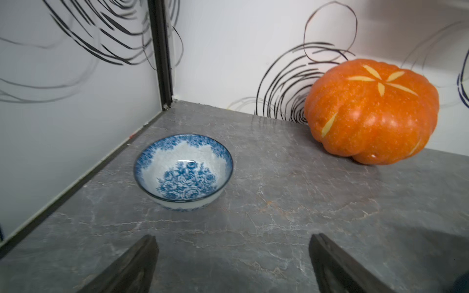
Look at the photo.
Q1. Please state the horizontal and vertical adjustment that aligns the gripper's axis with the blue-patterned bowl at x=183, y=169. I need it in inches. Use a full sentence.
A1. Aligning the claw with the blue-patterned bowl at x=183, y=169 in gripper coordinates takes 3.0 inches to the left and 2.1 inches down.

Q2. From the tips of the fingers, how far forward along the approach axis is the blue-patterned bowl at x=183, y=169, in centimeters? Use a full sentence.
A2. For the fingertips to be even with the blue-patterned bowl at x=183, y=169, the arm must advance 14.8 centimeters.

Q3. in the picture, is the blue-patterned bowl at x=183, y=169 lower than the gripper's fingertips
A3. No.

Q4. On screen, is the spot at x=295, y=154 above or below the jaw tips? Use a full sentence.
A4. The spot at x=295, y=154 appears above the jaw tips in the photo.

